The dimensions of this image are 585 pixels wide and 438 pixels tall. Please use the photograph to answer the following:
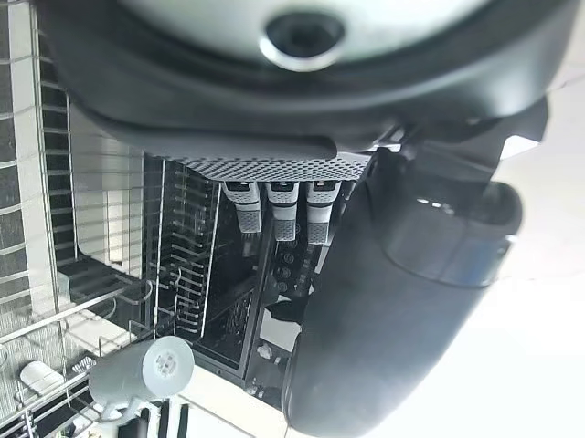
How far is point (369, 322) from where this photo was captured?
66 millimetres

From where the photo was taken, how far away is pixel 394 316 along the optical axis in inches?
2.50

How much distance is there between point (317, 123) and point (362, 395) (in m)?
0.07

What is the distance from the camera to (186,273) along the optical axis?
491 mm

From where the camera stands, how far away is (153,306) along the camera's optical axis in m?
0.51

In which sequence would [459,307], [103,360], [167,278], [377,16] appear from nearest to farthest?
1. [377,16]
2. [459,307]
3. [103,360]
4. [167,278]

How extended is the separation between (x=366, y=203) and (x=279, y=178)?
0.223ft

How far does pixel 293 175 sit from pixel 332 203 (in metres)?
0.06

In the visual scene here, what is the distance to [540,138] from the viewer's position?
2.02 inches

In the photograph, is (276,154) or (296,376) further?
(296,376)

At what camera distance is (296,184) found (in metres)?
0.16

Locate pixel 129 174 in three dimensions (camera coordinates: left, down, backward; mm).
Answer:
(290, -92, -459)

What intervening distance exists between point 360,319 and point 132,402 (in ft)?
1.32

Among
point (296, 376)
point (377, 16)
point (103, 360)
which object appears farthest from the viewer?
point (103, 360)

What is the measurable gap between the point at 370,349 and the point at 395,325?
1.0 cm

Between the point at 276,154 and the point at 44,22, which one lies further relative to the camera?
the point at 276,154

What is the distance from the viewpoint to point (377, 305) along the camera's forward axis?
0.06 meters

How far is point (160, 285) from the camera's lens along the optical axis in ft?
1.65

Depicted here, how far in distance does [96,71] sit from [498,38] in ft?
0.20

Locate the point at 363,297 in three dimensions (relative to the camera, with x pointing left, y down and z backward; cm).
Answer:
(-1.4, 1.6, -6.5)

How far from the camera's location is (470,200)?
0.164ft

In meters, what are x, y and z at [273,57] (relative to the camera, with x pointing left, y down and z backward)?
(0.005, -0.028, -0.045)

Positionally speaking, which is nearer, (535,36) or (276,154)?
(535,36)
